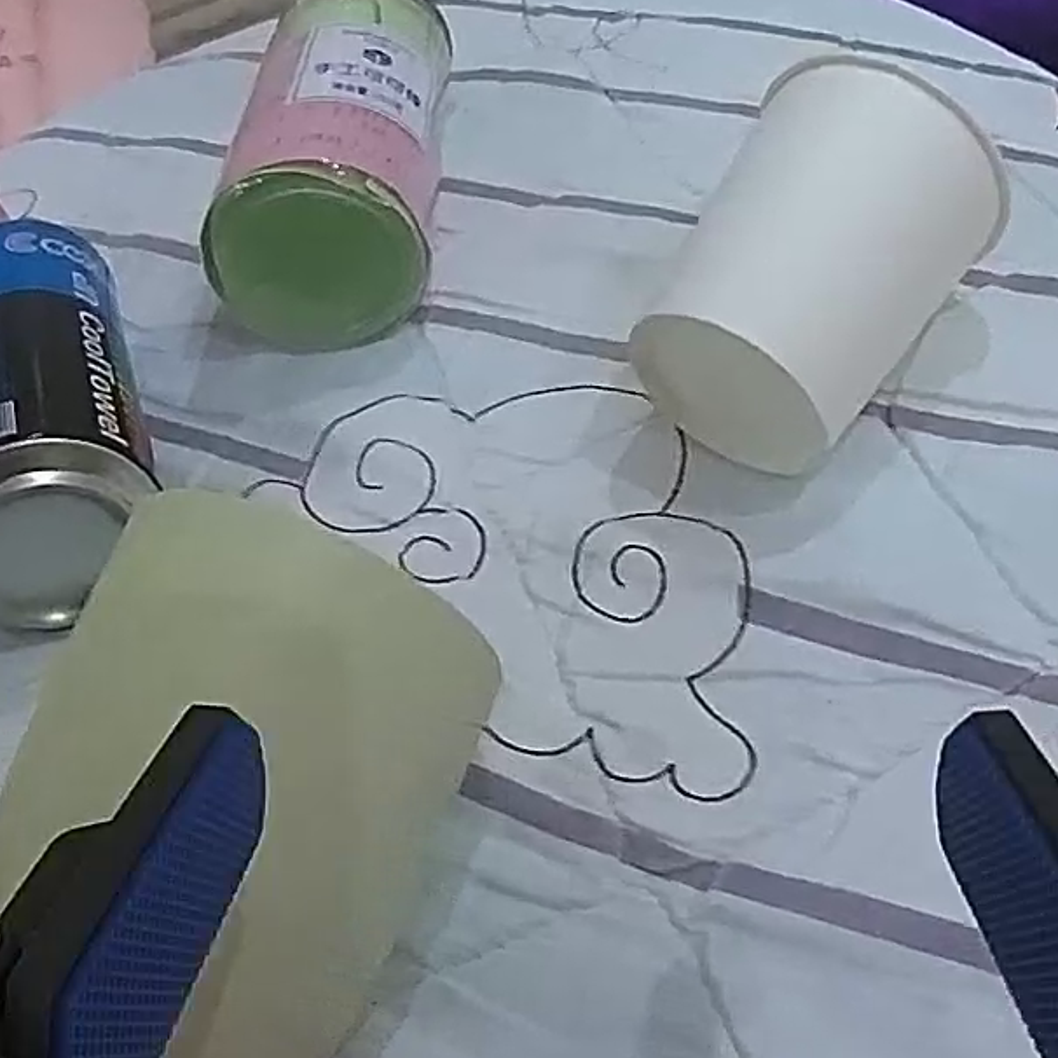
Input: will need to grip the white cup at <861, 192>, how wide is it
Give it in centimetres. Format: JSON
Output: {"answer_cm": 5.7}
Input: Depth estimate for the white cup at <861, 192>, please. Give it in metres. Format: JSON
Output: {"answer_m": 0.233}
